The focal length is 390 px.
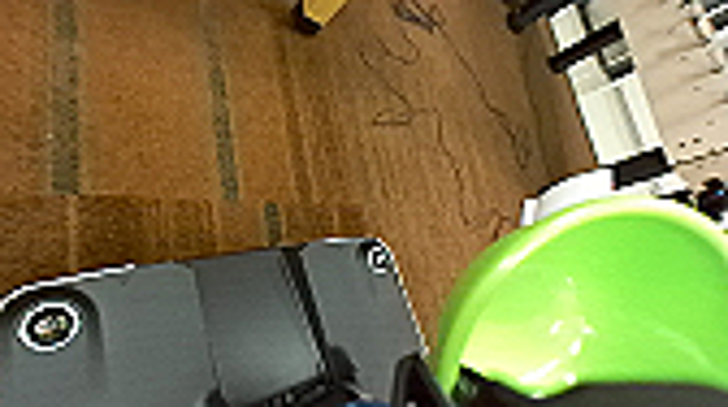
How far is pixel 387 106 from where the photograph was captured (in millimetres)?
1465

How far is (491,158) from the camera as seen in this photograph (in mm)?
1877

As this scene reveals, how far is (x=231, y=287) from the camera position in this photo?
632 mm

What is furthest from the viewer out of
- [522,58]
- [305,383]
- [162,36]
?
[522,58]

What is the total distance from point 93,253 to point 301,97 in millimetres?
698

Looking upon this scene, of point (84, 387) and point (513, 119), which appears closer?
point (84, 387)

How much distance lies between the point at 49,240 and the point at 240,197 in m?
0.378

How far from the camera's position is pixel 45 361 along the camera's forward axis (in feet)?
1.411

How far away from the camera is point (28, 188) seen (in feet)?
2.295

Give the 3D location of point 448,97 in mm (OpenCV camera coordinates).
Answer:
(383, -482, 1782)

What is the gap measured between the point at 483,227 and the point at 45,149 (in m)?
1.440

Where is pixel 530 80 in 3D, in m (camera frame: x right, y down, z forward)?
(1.077, -0.799, 2.538)

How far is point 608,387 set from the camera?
146 millimetres

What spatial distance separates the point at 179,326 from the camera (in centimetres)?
52.6

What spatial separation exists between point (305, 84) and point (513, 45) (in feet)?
6.075

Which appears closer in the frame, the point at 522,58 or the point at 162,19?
the point at 162,19

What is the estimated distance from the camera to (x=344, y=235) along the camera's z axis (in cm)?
114.2
